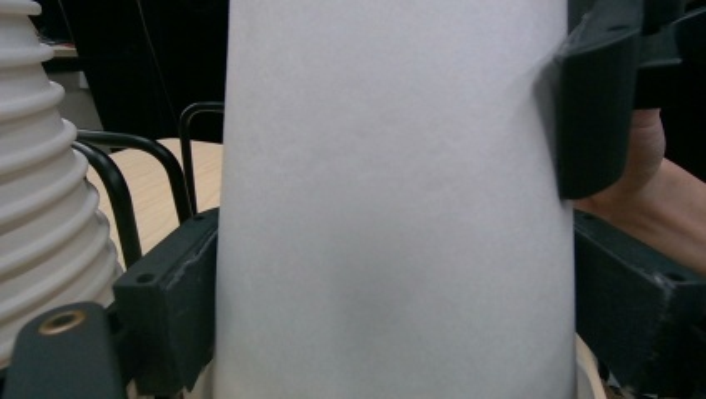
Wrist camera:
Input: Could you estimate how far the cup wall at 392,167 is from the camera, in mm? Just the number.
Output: 53
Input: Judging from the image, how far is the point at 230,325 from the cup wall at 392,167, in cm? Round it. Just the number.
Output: 4
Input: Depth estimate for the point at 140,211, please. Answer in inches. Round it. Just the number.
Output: 15
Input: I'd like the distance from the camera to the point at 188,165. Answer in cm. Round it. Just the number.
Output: 25
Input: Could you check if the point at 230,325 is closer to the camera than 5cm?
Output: no
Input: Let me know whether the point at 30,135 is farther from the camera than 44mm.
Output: yes
